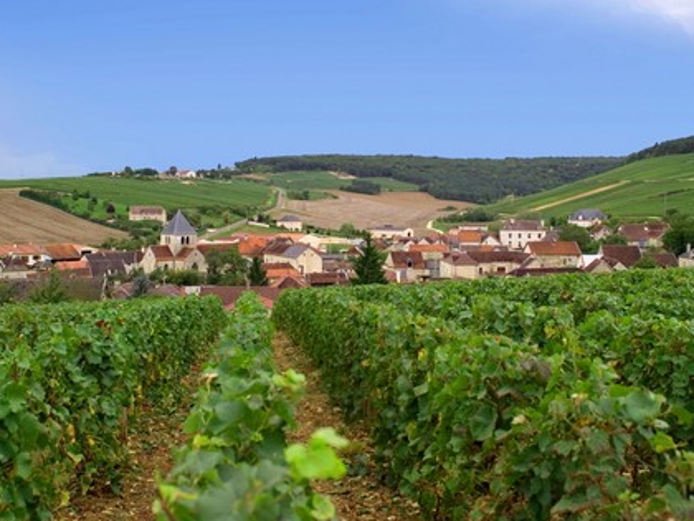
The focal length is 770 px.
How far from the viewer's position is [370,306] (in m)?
12.6

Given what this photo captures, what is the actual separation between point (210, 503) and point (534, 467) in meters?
3.07

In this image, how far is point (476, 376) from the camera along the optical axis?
604 cm

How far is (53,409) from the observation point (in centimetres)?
745

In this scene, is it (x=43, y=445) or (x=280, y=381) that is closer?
(x=280, y=381)

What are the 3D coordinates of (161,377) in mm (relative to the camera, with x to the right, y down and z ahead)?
(-3318, 2096, 13606)

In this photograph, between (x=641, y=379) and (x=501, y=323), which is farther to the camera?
(x=501, y=323)

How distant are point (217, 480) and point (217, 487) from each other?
6 cm

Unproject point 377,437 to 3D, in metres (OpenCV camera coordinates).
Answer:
(0.37, 2.17, 9.48)

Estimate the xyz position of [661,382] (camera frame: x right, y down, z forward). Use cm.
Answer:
(289, 113, 727)

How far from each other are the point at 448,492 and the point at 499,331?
4.78m

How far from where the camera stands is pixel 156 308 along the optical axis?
646 inches

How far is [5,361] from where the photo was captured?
23.1ft

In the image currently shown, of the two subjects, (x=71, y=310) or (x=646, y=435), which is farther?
(x=71, y=310)

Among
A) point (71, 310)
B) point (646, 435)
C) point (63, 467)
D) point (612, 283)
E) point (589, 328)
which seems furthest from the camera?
point (612, 283)

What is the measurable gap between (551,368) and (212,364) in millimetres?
3171

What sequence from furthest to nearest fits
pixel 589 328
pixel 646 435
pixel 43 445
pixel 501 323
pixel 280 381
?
pixel 501 323, pixel 589 328, pixel 43 445, pixel 646 435, pixel 280 381

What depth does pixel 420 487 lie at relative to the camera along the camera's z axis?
7.14 m

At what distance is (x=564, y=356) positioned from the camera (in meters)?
6.16

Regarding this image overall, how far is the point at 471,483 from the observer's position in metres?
5.99

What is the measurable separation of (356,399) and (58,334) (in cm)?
483

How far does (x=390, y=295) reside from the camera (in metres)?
21.4

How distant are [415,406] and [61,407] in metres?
3.60
